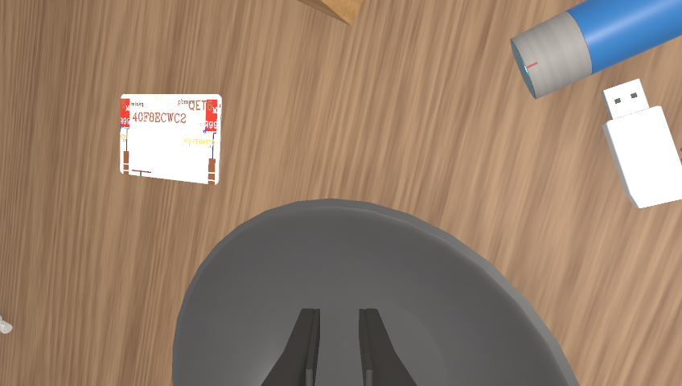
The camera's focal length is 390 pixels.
* **gripper approach distance the plug (centimetres):** 2
* **the card vertical alignment error from the tool axis, hand camera (centimetres):** up by 7
* **lateral and vertical TCP move to the battery (centimetres):** right by 9 / up by 9
* **TCP correction for the plug (centimetres):** right by 11 / up by 6
* **side offset from the fingertips to the card (centimetres):** left by 11
* **wrist frame vert delta from the gripper axis to the spot at pixel column 450, row 12 (centimetres):** up by 12
* **axial distance tip to the card (centimetres):** 13
